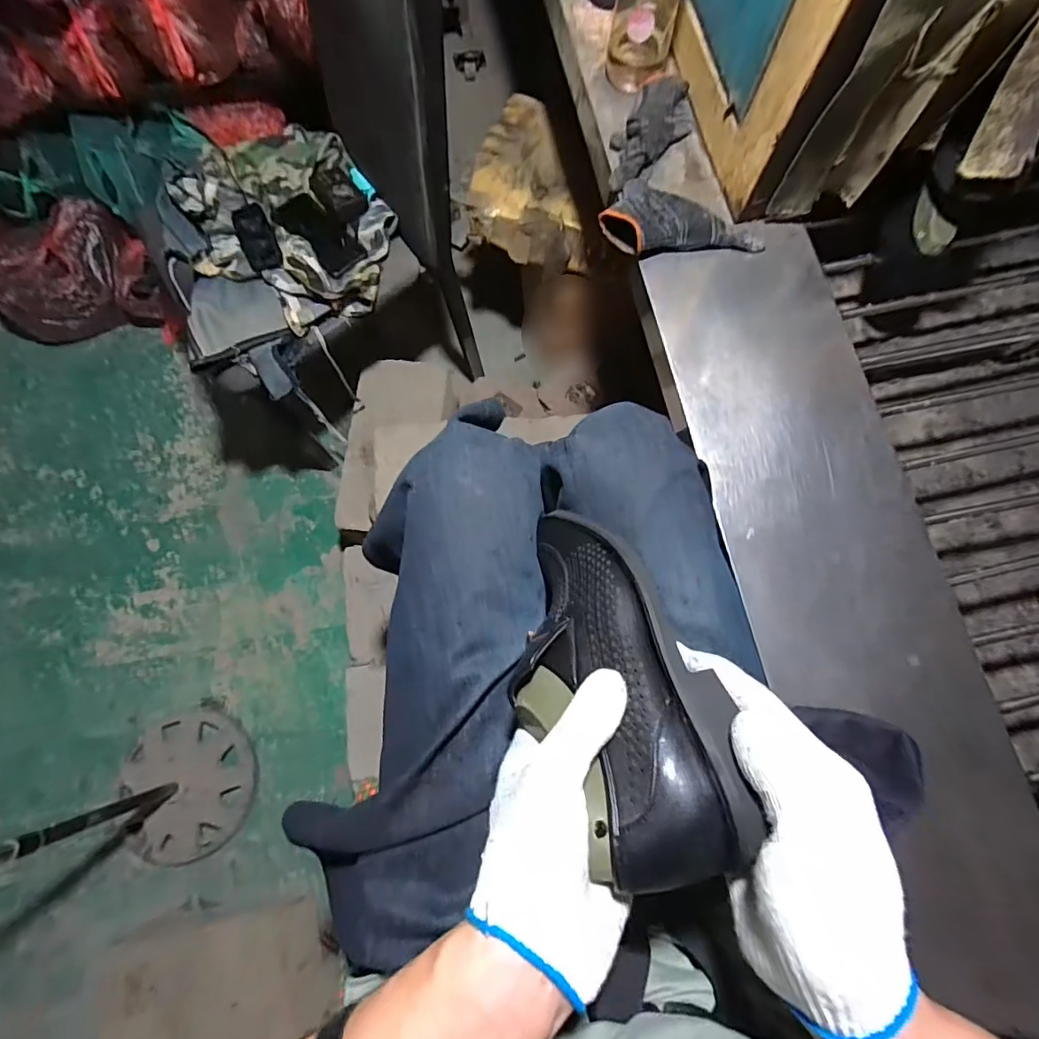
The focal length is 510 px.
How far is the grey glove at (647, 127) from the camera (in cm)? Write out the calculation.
Edge pixels: (678, 76), (611, 193)
True size across the line of sight ≈ 16.4 cm
Apparent size = √((678 − 611)² + (193 − 76)²) = 135 px
Depth = focal length × true size / apparent size = 510 × 16.4 / 135 = 62.0 cm
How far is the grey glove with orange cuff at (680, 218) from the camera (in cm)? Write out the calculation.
Edge pixels: (619, 192), (761, 251)
True size across the line of sight ≈ 18.2 cm
Apparent size = √((761 − 619)² + (251 − 192)²) = 154 px
Depth = focal length × true size / apparent size = 510 × 18.2 / 154 = 60.3 cm
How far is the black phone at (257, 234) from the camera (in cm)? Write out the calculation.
Edge pixels: (245, 203), (271, 269)
True size across the line of sight ≈ 11.8 cm
Apparent size = √((271 − 245)² + (269 − 203)²) = 71 px
Depth = focal length × true size / apparent size = 510 × 11.8 / 71 = 84.8 cm
